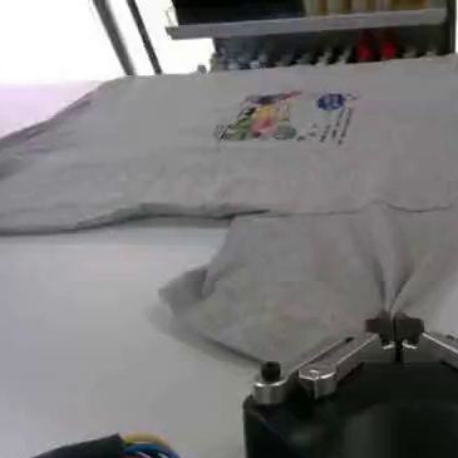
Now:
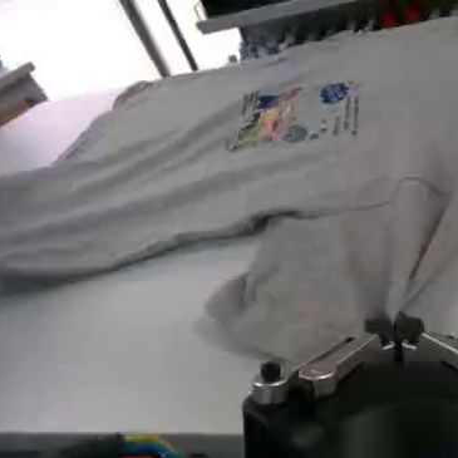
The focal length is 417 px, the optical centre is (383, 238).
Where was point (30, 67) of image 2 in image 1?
out of view
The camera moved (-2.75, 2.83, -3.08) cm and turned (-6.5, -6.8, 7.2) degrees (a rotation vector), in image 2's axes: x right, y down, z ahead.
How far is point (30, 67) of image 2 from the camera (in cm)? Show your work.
Match in image 1: out of view, so can't triangulate
Depth by eye: about 112.7 cm
